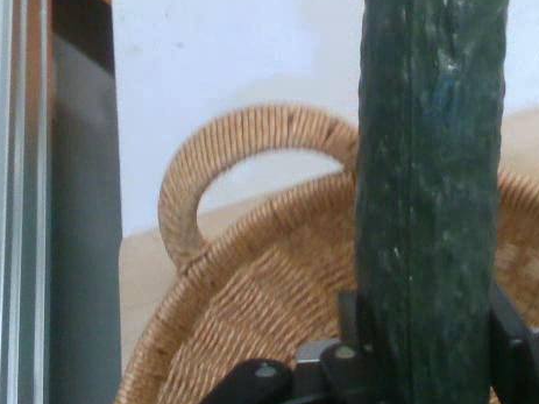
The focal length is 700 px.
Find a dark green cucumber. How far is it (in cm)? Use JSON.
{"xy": [432, 163], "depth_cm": 14.8}
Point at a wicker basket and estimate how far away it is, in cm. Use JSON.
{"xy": [235, 314], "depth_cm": 35.4}
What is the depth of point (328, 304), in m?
0.365
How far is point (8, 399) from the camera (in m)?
0.443
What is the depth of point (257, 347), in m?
0.366
